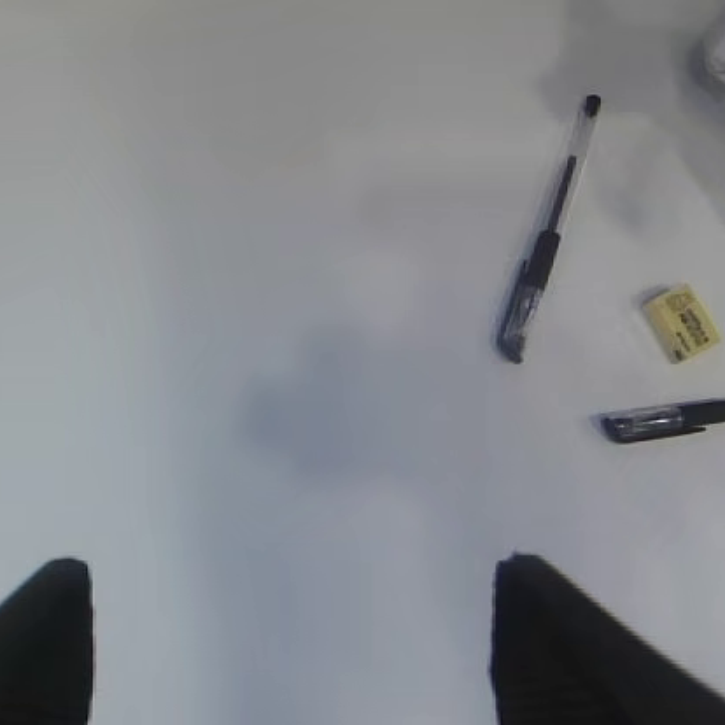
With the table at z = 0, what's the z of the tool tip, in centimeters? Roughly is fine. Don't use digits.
Twenty-three centimetres
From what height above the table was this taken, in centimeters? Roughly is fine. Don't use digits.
Thirty-five centimetres
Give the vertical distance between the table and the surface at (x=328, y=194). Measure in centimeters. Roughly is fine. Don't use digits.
Zero centimetres
